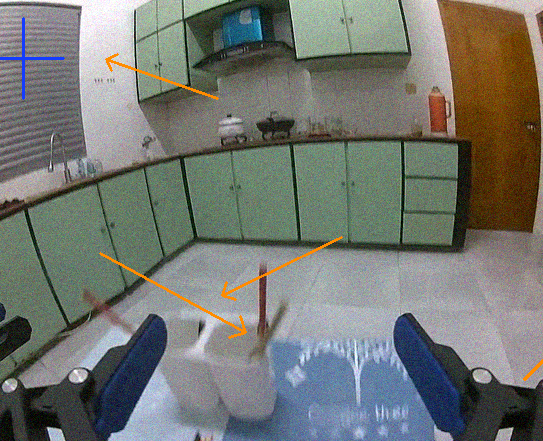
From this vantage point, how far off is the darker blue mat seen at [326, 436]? Roughly 0.26 m.
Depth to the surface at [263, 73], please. Roughly 2.28 m.
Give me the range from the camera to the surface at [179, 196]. Roughly 2.21 m.
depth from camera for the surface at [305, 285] Roughly 1.57 m.
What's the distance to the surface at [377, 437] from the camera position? Roughly 0.24 m.
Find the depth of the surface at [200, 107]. Roughly 2.60 m.
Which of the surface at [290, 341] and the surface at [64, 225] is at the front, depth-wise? The surface at [290, 341].
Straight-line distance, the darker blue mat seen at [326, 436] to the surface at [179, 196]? Roughly 2.16 m.
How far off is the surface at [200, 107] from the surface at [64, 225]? Roughly 1.82 m.
